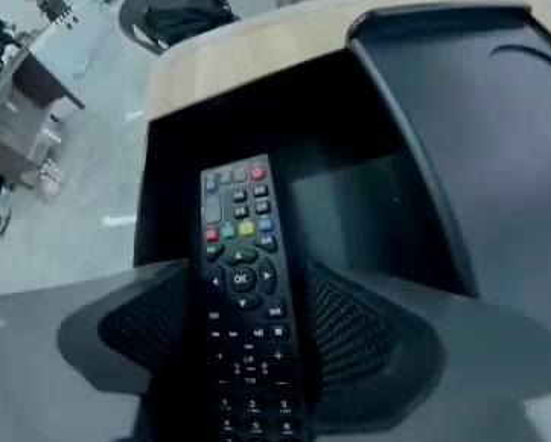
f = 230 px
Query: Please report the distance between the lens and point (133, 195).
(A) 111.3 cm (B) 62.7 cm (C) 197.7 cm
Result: A
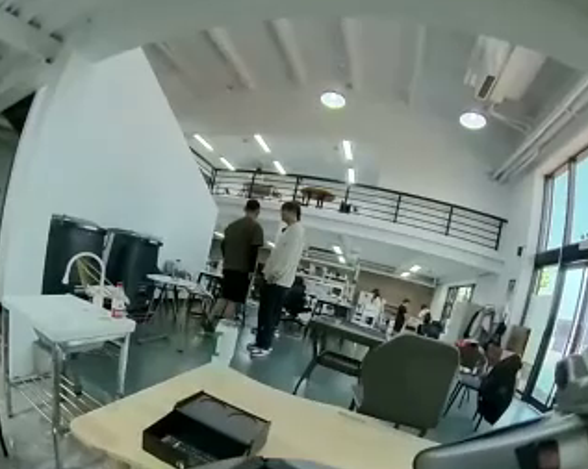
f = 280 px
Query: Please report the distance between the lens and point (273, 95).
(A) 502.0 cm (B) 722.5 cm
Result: B
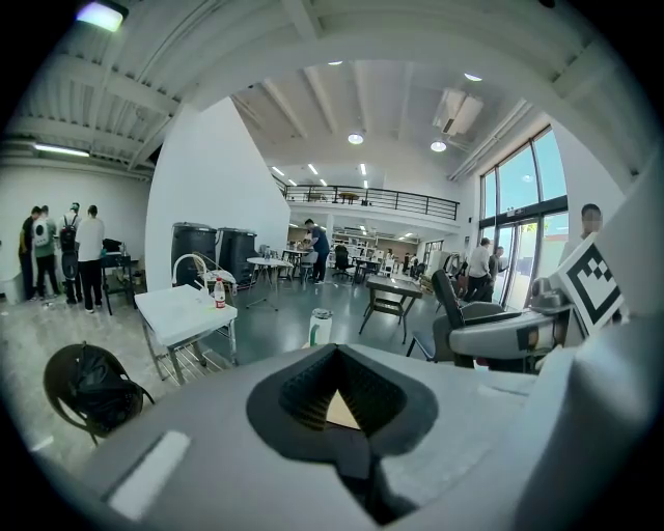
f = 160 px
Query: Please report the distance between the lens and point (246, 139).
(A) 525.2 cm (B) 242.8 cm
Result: B
